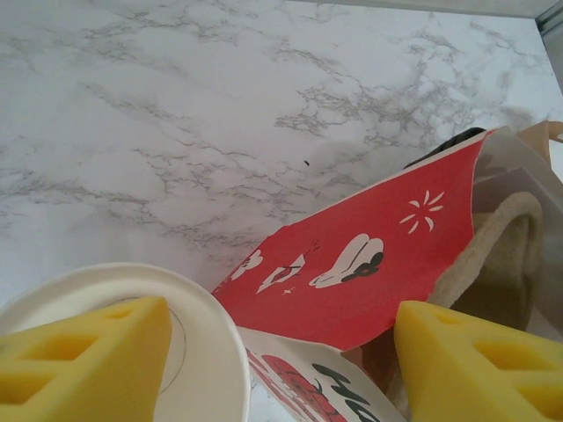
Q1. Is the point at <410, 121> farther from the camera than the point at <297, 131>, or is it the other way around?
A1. I'd go with the point at <410, 121>.

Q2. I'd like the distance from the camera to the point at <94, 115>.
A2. It's roughly 330 millimeters from the lens.

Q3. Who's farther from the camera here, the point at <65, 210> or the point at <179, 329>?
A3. It would be the point at <65, 210>.

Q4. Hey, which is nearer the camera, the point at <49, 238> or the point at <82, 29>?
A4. The point at <49, 238> is nearer the lens.

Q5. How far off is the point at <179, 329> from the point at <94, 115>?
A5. I'd say 234 millimeters.

